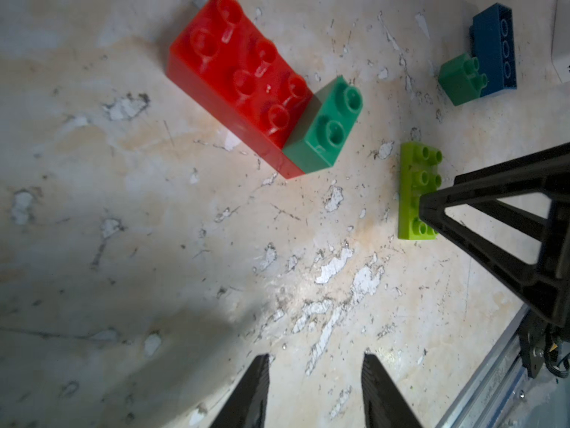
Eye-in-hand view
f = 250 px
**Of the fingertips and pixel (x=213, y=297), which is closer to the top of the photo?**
pixel (x=213, y=297)

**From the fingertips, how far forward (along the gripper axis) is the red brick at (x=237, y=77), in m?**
0.043

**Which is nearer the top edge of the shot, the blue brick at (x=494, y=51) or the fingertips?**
the blue brick at (x=494, y=51)

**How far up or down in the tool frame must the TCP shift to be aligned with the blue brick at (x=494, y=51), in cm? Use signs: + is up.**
11.7

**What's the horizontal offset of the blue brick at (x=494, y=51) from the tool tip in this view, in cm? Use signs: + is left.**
-15.4

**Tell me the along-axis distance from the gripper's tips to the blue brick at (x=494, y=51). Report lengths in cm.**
19.7

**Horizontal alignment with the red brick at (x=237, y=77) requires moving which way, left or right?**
left

